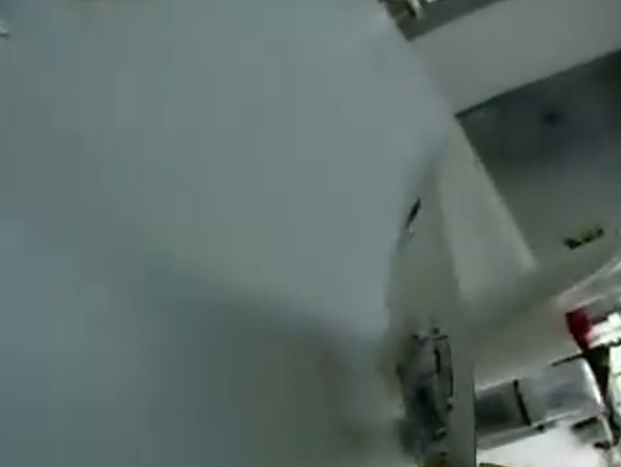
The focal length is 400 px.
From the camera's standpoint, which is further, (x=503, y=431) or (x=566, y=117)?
(x=566, y=117)

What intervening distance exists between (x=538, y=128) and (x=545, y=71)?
620mm

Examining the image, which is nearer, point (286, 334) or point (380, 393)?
point (286, 334)

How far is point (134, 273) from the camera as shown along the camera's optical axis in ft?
0.475

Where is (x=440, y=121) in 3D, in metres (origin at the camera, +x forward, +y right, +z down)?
(0.871, 0.283, -0.264)

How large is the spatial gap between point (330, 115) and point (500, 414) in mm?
284

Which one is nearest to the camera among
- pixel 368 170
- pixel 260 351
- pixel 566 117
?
pixel 260 351

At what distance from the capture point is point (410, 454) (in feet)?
0.720

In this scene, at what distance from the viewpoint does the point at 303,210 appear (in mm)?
258

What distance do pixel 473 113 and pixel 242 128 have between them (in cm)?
358.2

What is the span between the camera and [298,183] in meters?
0.266

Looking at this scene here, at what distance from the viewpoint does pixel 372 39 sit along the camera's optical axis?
2.093 feet

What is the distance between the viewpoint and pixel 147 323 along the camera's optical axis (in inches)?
5.50

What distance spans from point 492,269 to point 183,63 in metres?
0.617

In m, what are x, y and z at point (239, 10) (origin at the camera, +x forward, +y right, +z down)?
(0.296, -0.074, -0.181)

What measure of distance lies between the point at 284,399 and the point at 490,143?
133.57 inches

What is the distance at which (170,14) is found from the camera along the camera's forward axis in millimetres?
221

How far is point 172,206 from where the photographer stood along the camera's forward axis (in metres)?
0.174

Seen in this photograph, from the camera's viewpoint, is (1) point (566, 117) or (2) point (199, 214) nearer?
(2) point (199, 214)

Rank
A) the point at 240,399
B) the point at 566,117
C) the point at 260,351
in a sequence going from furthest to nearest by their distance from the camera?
the point at 566,117 > the point at 260,351 > the point at 240,399

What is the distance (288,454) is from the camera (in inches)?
6.14

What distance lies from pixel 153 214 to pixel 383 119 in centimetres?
38.8

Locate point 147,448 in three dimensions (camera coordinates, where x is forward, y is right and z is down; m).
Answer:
(0.114, -0.061, 0.065)
